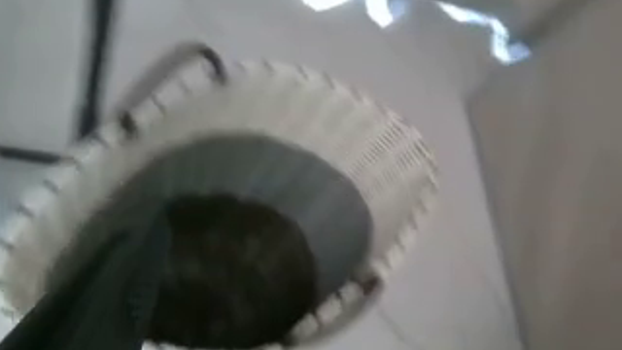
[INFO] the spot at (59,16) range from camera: 1.26 m.
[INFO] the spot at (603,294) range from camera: 1.17 m.
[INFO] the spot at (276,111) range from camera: 0.90 m.
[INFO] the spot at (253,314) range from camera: 1.05 m.
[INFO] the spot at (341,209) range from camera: 1.00 m.
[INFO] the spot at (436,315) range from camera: 1.27 m.
